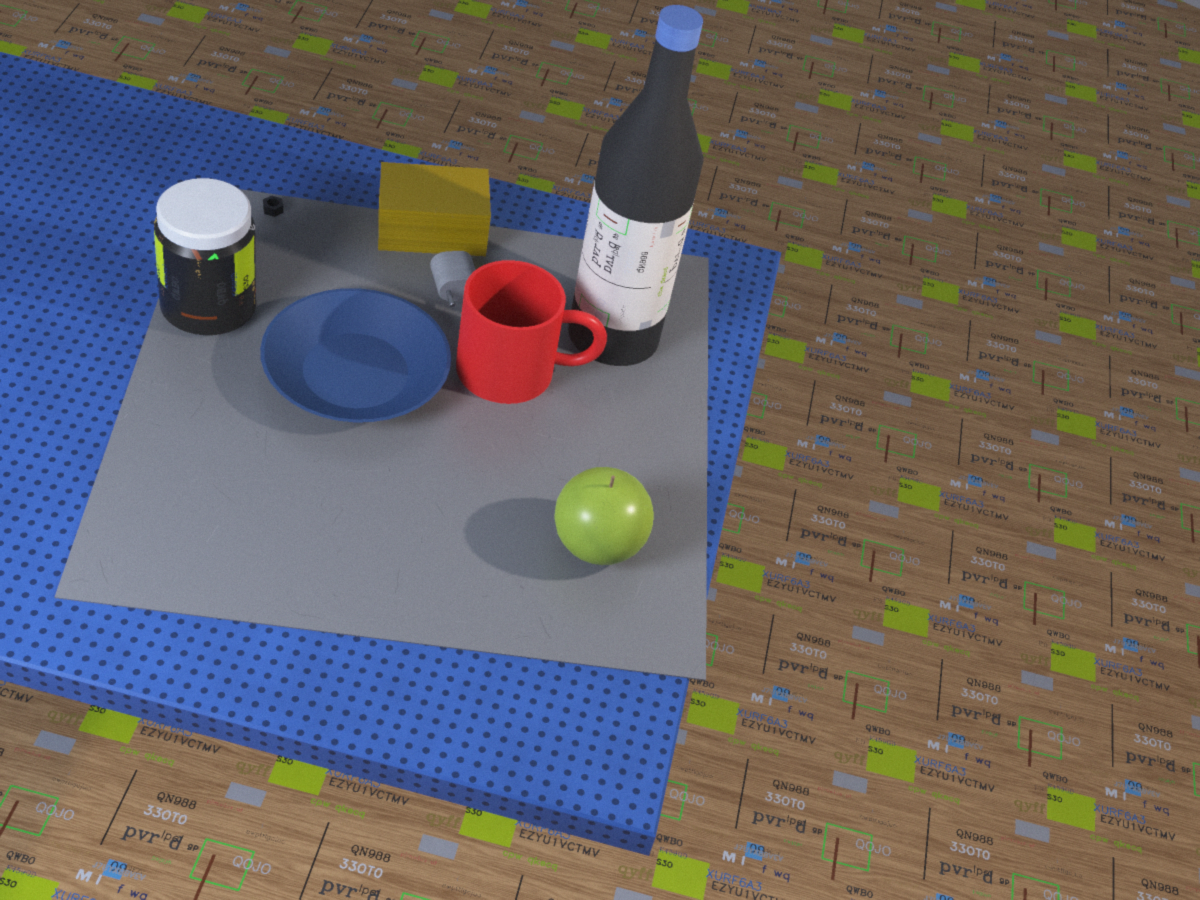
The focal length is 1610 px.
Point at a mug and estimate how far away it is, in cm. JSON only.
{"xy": [516, 351], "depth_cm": 120.5}
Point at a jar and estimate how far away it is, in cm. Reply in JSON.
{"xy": [205, 256], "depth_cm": 118.3}
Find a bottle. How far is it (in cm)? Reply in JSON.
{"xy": [642, 202], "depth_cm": 116.8}
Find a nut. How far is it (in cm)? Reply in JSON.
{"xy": [273, 206], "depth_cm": 134.7}
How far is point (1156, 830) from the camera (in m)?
1.951
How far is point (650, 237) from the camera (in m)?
1.193
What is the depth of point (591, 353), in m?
1.249
